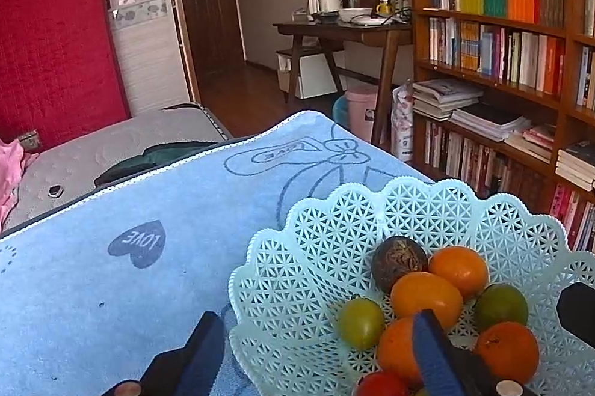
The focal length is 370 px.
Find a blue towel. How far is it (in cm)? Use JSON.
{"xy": [62, 309], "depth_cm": 25.8}
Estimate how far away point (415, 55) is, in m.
1.591
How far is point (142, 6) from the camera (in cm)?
250.9
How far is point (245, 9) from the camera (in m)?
4.382
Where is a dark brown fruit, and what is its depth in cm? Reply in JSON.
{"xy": [400, 257], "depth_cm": 23.8}
